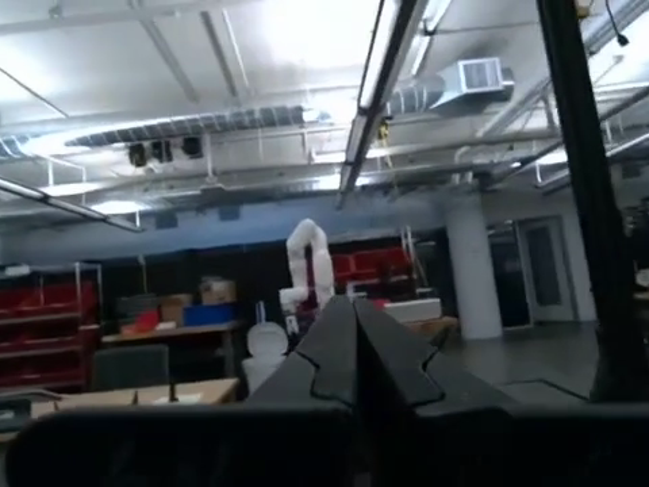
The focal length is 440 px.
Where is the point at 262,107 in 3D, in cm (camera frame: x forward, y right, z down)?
(350.3, -49.7, -109.0)

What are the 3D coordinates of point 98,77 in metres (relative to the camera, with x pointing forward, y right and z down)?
(3.196, -1.691, -1.235)

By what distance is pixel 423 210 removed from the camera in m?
5.22

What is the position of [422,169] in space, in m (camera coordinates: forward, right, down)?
(4.830, 1.066, -0.806)

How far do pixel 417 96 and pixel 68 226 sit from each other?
12.905ft

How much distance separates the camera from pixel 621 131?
4.68 meters

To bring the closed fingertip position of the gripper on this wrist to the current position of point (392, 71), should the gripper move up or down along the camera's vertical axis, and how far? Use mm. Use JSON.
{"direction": "up", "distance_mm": 924}

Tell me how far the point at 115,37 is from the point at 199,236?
2305 millimetres

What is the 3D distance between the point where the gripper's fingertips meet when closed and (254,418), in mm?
75

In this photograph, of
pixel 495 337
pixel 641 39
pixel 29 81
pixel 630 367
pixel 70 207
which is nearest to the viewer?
pixel 630 367

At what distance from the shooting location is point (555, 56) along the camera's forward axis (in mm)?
587

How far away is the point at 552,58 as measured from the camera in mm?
590

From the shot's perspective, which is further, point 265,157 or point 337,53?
point 265,157

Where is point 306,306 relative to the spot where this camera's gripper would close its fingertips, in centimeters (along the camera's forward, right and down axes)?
(214.3, -10.3, 30.4)

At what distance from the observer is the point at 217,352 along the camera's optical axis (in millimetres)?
3909

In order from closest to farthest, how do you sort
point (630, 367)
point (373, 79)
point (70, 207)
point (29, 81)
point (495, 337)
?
point (630, 367)
point (373, 79)
point (29, 81)
point (70, 207)
point (495, 337)

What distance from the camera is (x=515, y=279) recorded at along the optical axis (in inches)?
205.82

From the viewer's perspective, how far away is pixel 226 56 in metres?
3.17

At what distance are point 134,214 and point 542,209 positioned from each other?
4796mm

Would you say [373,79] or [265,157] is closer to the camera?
[373,79]

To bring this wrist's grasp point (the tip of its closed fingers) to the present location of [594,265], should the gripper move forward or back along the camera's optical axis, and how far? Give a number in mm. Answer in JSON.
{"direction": "forward", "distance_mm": 441}

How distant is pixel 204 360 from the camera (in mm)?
3890

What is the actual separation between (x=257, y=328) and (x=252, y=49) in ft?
7.27

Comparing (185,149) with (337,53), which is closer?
(337,53)

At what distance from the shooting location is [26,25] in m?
2.53

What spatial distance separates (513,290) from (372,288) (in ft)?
8.21

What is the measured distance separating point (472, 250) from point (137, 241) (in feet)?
12.58
